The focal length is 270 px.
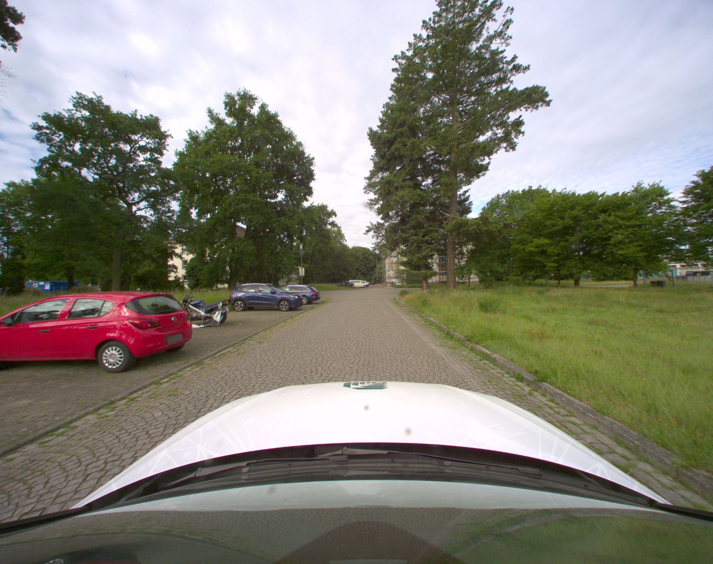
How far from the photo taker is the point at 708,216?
756 inches

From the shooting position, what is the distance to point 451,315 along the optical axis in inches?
400

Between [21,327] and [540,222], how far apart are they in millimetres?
38566

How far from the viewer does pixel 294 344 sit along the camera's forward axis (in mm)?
6551

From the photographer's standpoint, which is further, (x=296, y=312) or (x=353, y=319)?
(x=296, y=312)

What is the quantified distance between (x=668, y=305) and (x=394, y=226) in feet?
65.1

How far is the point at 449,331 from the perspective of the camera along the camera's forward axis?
8130 mm

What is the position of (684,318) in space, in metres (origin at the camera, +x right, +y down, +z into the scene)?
(10.33, 1.20, 8.54)

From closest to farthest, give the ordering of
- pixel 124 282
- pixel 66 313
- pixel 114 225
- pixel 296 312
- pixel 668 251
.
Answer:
1. pixel 66 313
2. pixel 296 312
3. pixel 114 225
4. pixel 668 251
5. pixel 124 282

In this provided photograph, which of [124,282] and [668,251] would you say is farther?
[124,282]

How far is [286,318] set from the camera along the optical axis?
1228 centimetres

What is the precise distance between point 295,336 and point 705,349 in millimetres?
9019

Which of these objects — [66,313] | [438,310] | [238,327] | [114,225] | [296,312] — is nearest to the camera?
[66,313]

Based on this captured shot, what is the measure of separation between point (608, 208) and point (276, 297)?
106ft

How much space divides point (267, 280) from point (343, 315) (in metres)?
50.9

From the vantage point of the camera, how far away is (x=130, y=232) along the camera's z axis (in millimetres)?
25984

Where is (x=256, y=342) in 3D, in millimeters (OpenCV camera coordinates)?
(-2901, 1693, 7370)

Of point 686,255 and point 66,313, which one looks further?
point 686,255

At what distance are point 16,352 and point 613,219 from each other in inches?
1461

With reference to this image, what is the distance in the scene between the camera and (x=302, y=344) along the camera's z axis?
666cm

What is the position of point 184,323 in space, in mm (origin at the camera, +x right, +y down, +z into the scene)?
(-4129, 1002, 6229)

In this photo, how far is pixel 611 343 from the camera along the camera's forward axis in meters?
5.53

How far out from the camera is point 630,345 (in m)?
5.46
